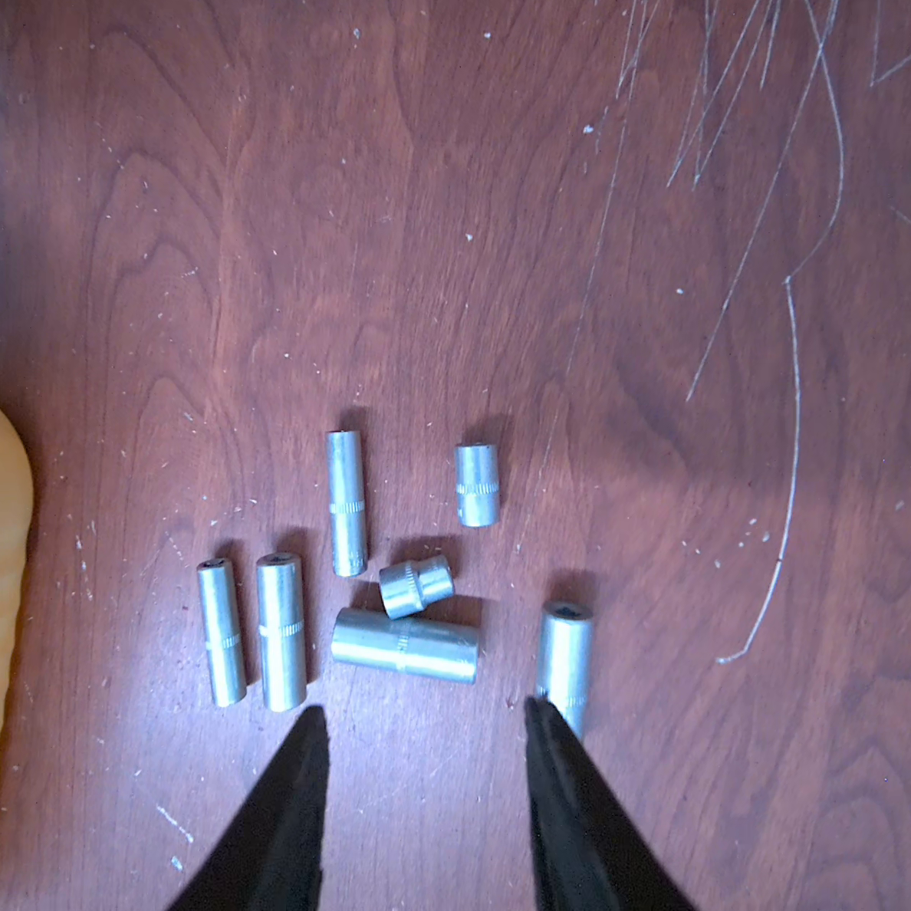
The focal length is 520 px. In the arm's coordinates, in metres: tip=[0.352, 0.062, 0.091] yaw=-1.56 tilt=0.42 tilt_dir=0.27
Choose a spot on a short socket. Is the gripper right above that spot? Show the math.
Short socket: at (415, 583)
Going straight down, the gripper lands at: (468, 590)
Offset right in the image ~ -0.016 m
Offset up in the image ~ 0.006 m
Image right, in the arm's axes = (cos(yaw), sin(yaw)) = (cos(-1.56), sin(-1.56)) = (0.011, -1.000)
Image up, in the arm's axes = (-sin(yaw), cos(yaw)) = (1.000, 0.011)
Move = offset right * image right + offset up * image up = -0.016 * (0.011, -1.000) + 0.006 * (1.000, 0.011) = (0.006, 0.016) m
Target = tip + move = (0.352, 0.062) + (0.006, 0.016) = (0.358, 0.078) m
Length of the move = sqrt(0.006**2 + 0.016**2) = 0.017 m
Lined up (within 0.02 m)? 0.017 < 0.02, so yes
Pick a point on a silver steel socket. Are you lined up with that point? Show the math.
Silver steel socket: at (409, 647)
Going straight down, the gripper lands at: (468, 590)
Offset right in the image ~ -0.017 m
Offset up in the image ~ -0.013 m
Image right, in the arm's axes = (cos(yaw), sin(yaw)) = (cos(-1.56), sin(-1.56)) = (0.011, -1.000)
Image up, in the arm's axes = (-sin(yaw), cos(yaw)) = (1.000, 0.011)
Move = offset right * image right + offset up * image up = -0.017 * (0.011, -1.000) + (-0.013) * (1.000, 0.011) = (-0.013, 0.017) m
Target = tip + move = (0.352, 0.062) + (-0.013, 0.017) = (0.339, 0.079) m
Length of the move = sqrt((-0.013)**2 + 0.017**2) = 0.021 m
Lined up (within 0.02 m)? 0.021 >= 0.02, so no
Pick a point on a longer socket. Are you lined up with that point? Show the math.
Longer socket: at (343, 442)
Going straight down, the gripper lands at: (468, 590)
Offset right in the image ~ -0.039 m
Offset up in the image ~ 0.047 m
Image right, in the arm's axes = (cos(yaw), sin(yaw)) = (cos(-1.56), sin(-1.56)) = (0.011, -1.000)
Image up, in the arm's axes = (-sin(yaw), cos(yaw)) = (1.000, 0.011)
Move = offset right * image right + offset up * image up = -0.039 * (0.011, -1.000) + 0.047 * (1.000, 0.011) = (0.047, 0.040) m
Target = tip + move = (0.352, 0.062) + (0.047, 0.040) = (0.399, 0.102) m
Length of the move = sqrt(0.047**2 + 0.040**2) = 0.062 m
Lined up (within 0.02 m)? 0.062 >= 0.02, so no
